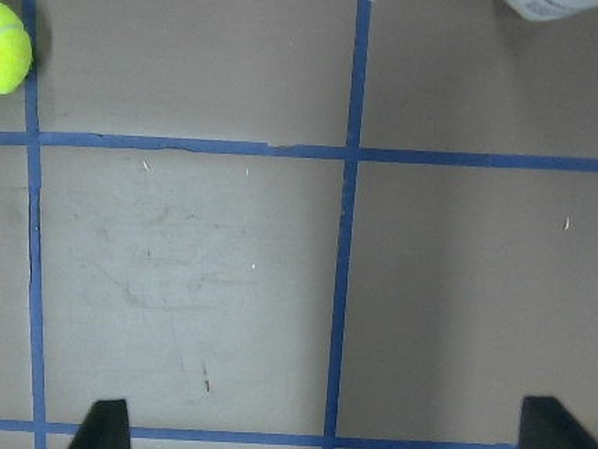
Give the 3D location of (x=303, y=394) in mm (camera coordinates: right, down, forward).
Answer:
(4, 137, 517)

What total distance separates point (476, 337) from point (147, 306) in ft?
0.853

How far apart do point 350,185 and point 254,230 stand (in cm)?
8.1

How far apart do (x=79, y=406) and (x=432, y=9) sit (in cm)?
40.8

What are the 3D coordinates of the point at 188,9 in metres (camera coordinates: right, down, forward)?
(-0.078, -0.153, 0.465)

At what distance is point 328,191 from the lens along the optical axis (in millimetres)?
489

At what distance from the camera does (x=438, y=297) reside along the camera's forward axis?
506 mm

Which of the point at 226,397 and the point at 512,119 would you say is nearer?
the point at 512,119

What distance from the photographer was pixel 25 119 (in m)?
0.475

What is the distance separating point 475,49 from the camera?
0.475 meters

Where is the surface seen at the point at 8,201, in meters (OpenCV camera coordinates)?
(-0.220, -0.017, 0.485)

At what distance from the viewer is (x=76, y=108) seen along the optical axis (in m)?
0.474

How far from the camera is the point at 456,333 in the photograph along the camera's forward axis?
511mm

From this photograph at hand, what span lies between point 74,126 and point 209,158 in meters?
0.102

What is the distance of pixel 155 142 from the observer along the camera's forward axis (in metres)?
0.480

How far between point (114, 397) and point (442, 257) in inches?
11.15

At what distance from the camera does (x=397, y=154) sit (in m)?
0.486

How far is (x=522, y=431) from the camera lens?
14.4 cm

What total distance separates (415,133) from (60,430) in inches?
14.50

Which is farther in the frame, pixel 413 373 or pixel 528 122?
pixel 413 373

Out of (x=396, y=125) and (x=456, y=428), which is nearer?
(x=396, y=125)
